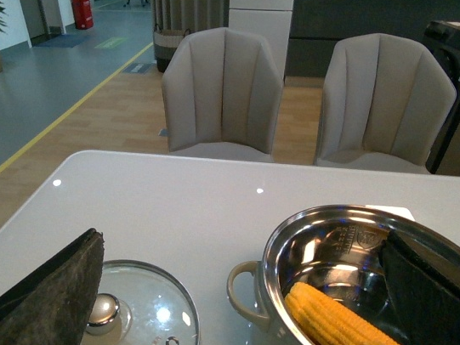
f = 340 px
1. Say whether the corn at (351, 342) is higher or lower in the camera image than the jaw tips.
lower
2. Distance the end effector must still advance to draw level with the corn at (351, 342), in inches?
approx. 4.4 in
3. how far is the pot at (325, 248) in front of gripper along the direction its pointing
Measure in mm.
approx. 248 mm
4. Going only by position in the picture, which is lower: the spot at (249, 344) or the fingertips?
the spot at (249, 344)
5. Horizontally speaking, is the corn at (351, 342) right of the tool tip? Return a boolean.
true
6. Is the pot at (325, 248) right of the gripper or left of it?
right
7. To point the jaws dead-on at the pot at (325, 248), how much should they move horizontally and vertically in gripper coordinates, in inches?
5.6 in right; 9.3 in down
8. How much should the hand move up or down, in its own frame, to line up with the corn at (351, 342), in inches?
8.9 in down
